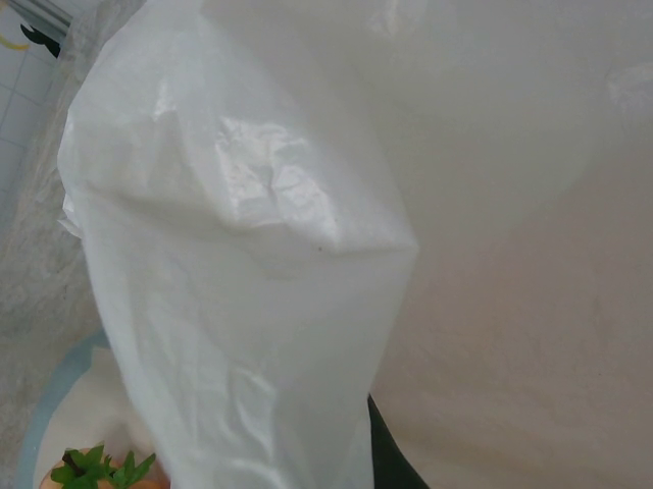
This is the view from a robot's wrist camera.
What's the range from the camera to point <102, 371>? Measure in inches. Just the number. 14.2
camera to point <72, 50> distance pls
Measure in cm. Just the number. 65.2
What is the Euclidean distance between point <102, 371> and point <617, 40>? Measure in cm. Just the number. 44.8
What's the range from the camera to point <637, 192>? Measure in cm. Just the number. 18.1
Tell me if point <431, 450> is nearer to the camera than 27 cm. yes
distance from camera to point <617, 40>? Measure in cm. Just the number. 20.2
